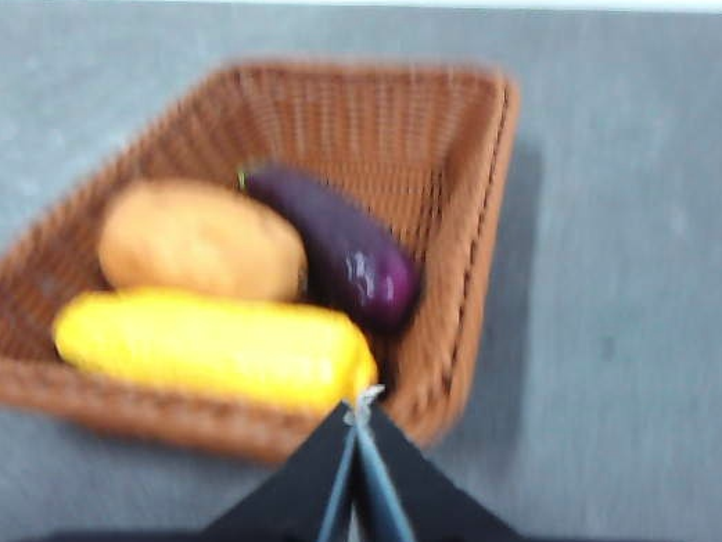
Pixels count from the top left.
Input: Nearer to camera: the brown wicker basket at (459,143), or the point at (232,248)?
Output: Should be the point at (232,248).
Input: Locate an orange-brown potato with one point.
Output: (200,240)
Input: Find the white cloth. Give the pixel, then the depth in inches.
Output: I can't tell, because I don't see any white cloth.
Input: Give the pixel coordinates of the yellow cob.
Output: (208,350)
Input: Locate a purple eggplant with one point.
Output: (341,243)
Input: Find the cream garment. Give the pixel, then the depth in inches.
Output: There isn't a cream garment in this view.
